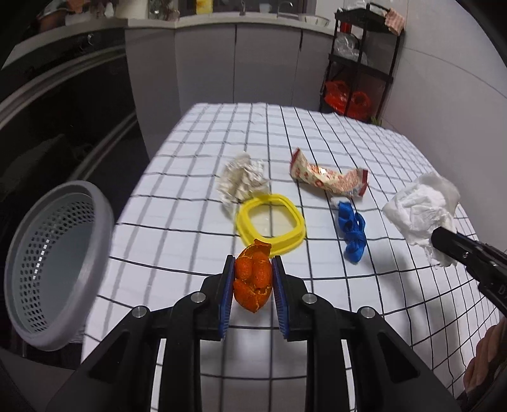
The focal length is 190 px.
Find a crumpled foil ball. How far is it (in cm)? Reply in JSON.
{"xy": [242, 182], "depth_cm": 21.2}
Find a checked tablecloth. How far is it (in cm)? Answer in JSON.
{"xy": [177, 241], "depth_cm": 19.2}
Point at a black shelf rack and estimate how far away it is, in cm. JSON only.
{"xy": [360, 66], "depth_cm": 53.5}
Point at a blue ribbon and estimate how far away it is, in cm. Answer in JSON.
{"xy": [352, 233], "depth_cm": 19.2}
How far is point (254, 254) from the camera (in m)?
0.12
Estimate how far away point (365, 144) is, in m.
0.38
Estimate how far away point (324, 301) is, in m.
0.07
